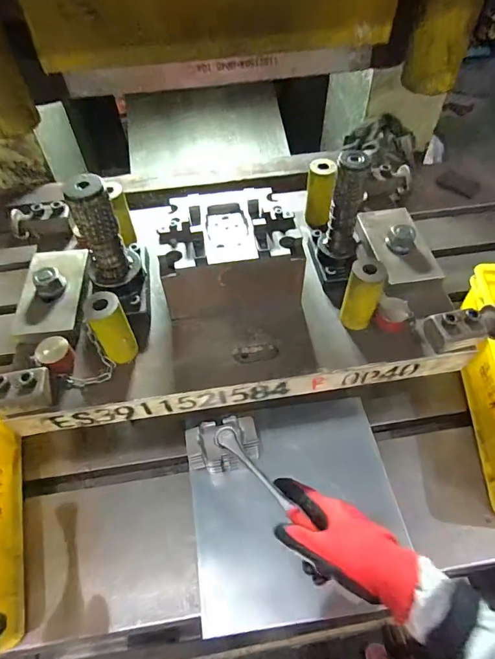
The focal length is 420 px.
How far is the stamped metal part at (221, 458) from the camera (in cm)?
55.6
